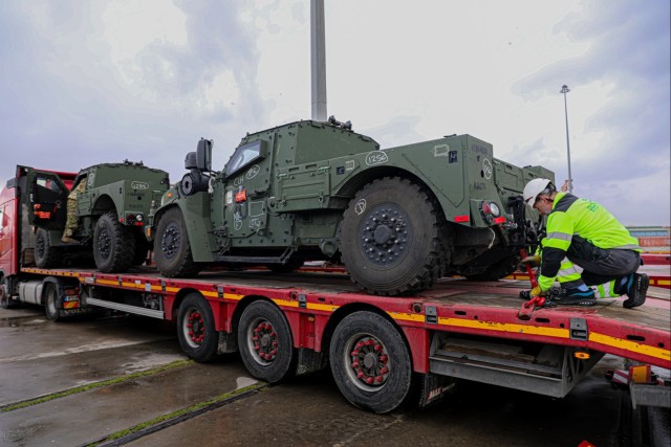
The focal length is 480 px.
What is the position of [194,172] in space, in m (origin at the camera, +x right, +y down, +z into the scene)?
(-2.03, -0.74, 6.87)

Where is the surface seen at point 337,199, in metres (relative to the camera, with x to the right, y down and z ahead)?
(0.02, -0.25, 4.97)

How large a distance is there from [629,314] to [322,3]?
8.97 metres

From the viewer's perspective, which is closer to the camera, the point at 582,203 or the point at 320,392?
the point at 582,203

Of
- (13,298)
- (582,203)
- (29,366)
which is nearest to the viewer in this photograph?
(582,203)

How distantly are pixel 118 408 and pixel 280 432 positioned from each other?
173 cm

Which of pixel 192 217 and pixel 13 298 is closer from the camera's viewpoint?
pixel 192 217

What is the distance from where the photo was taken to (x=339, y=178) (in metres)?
4.78

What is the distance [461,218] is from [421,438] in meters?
1.82

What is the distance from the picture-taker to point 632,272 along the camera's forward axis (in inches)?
148

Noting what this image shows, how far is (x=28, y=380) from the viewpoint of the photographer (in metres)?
5.70

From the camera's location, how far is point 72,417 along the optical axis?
4.41 metres

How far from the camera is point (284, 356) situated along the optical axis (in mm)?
5074

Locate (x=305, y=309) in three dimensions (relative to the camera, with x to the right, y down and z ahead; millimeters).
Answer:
(-303, 872, 4832)

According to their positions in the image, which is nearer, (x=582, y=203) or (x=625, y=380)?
(x=582, y=203)

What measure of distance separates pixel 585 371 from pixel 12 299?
13.3 metres

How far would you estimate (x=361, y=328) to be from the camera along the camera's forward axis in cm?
431

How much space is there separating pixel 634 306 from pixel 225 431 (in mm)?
3488

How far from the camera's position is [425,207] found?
4.12 metres

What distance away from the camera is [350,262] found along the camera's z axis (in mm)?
4566

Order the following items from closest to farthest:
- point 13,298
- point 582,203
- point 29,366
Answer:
1. point 582,203
2. point 29,366
3. point 13,298

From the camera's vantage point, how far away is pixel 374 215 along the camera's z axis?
4.45m

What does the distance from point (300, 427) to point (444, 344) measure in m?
1.43
